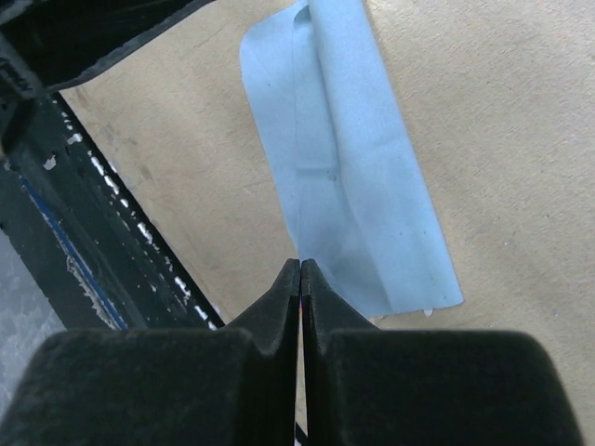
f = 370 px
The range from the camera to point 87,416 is 3.0 cm.
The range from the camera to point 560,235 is 12.8 cm.
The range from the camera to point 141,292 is 21.8 cm.
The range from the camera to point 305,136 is 16.1 cm.
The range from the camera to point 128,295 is 22.3 cm.
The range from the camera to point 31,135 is 23.5 cm.
